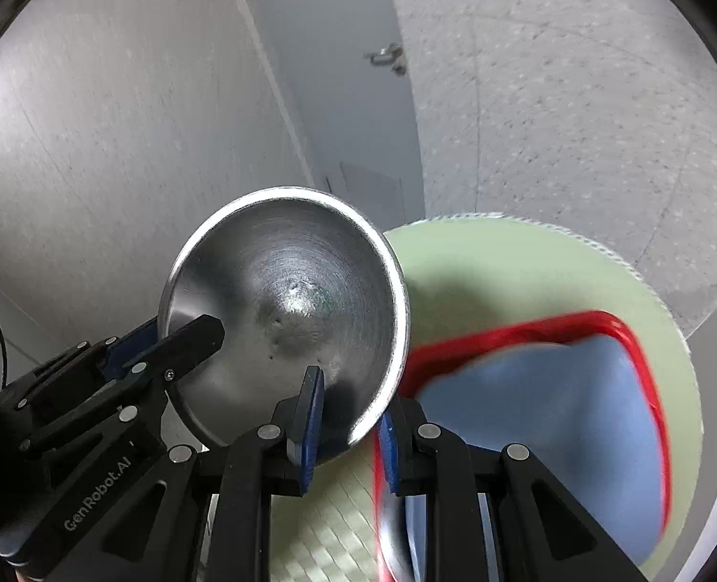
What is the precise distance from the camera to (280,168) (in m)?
1.81

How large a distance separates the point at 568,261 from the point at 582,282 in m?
0.03

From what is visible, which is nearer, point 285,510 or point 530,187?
point 285,510

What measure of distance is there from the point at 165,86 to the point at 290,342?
1.69 m

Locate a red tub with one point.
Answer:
(628,344)

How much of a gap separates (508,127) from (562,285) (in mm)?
629

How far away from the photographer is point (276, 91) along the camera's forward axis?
1471 millimetres

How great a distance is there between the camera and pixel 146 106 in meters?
0.98

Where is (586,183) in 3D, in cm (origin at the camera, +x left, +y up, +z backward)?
(-61.1, 29.5, -57.1)

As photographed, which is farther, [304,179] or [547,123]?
[304,179]

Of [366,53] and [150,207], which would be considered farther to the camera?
[150,207]

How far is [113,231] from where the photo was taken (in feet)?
3.88

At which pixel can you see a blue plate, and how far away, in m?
[566, 406], 0.127 m

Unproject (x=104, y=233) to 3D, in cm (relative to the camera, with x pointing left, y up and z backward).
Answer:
(138.1, 33.9, -114.1)

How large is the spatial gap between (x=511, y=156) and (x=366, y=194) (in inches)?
43.19

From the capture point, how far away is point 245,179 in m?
1.68

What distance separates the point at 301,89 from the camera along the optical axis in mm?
1384

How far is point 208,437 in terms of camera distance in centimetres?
11.3

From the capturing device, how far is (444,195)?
1081 millimetres
